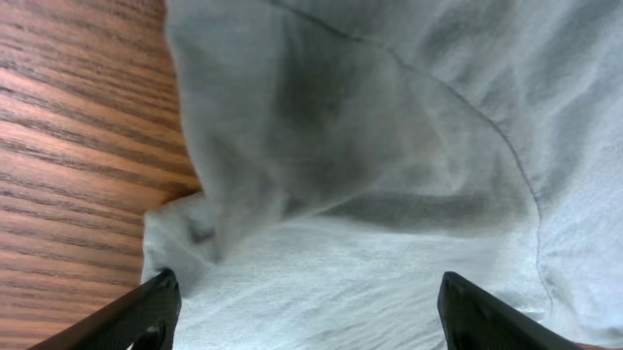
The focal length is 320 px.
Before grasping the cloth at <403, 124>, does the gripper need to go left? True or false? False.
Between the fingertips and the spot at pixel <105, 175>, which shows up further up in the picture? The spot at pixel <105, 175>.
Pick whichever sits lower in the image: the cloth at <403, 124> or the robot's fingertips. The robot's fingertips.
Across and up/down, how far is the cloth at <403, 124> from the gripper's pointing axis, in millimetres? Right 24 millimetres, up 48 millimetres.
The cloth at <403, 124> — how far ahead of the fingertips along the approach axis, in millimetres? Roughly 8 millimetres.
